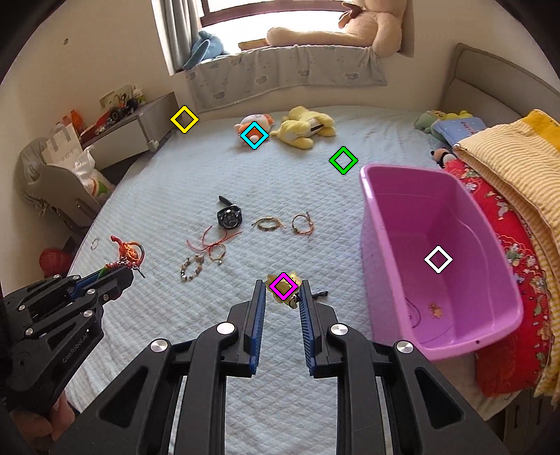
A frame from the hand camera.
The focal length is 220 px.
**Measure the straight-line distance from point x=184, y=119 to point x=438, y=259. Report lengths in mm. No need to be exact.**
1477

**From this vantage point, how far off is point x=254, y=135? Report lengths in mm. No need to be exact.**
804

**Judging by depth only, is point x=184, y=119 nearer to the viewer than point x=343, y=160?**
No.

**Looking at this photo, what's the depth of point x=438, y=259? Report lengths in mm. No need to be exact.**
425

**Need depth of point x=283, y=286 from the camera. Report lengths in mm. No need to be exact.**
120

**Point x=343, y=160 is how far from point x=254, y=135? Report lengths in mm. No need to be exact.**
369

